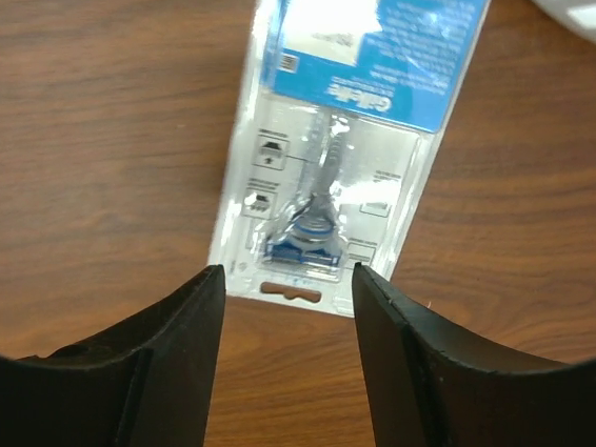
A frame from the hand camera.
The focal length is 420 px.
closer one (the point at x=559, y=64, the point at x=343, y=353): The point at x=559, y=64.
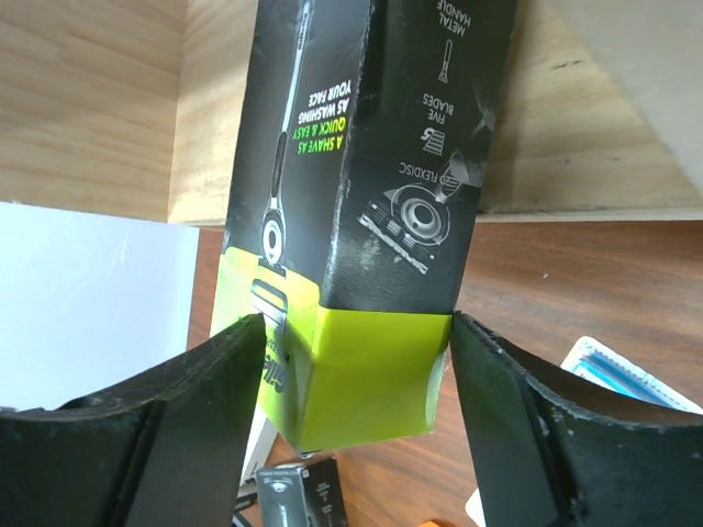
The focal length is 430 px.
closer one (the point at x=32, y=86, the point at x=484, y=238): The point at x=32, y=86.
